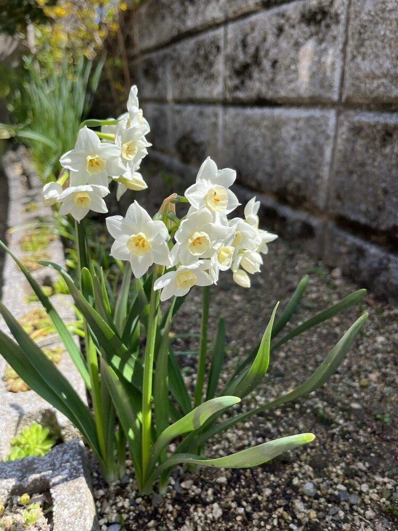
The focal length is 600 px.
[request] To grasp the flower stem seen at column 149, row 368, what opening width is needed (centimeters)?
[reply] Around 0.7 cm across.
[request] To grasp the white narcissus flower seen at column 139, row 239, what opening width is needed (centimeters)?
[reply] Around 4.4 cm across.
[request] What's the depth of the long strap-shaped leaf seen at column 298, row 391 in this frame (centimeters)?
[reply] About 49.1 cm.
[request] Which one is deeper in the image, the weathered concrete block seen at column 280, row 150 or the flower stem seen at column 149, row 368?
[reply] Looks like the weathered concrete block.
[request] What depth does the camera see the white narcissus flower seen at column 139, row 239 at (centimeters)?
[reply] That's 44.3 cm.
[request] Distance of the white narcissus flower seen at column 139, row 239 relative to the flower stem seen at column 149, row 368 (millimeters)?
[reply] I'd say 119 mm.
